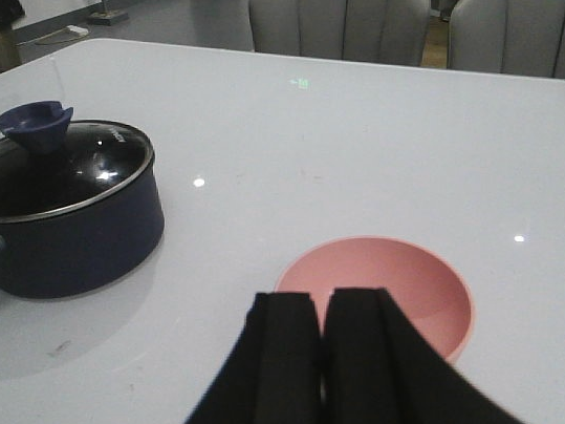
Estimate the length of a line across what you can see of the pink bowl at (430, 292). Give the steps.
True size ~ 13.0 cm
Edges: (292, 262), (473, 315)
Size in pixels = sqrt((473 - 292)**2 + (315 - 262)**2) = 189 px
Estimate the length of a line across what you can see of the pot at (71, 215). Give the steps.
True size ~ 16.1 cm
Edges: (70, 108), (70, 295)
Size in pixels = 295 - 108 = 187 px
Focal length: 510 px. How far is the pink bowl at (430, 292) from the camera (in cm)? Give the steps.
Depth = focal length * true size / size in pixels = 510 * 13.0 / 189 = 35.1 cm
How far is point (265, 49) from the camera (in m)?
1.39
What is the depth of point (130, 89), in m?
0.86
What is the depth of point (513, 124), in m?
0.69
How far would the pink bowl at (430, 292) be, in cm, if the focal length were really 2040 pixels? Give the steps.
Depth = focal length * true size / size in pixels = 2040 * 13.0 / 189 = 140.3 cm
